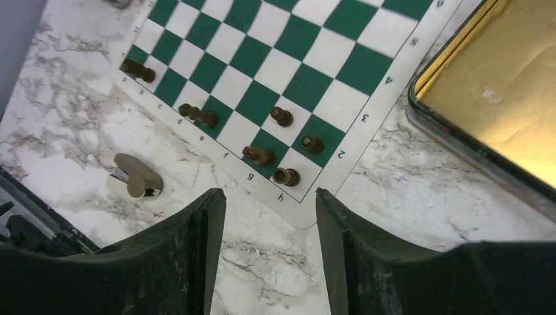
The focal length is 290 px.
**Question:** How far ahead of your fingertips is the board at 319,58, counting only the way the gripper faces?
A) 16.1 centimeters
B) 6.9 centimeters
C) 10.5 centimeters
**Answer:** A

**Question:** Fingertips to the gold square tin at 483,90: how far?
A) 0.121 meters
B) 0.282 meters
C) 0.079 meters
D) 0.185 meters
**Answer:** D

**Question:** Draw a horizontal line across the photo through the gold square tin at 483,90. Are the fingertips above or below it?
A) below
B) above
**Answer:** A

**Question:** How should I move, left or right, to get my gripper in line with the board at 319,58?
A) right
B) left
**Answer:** A

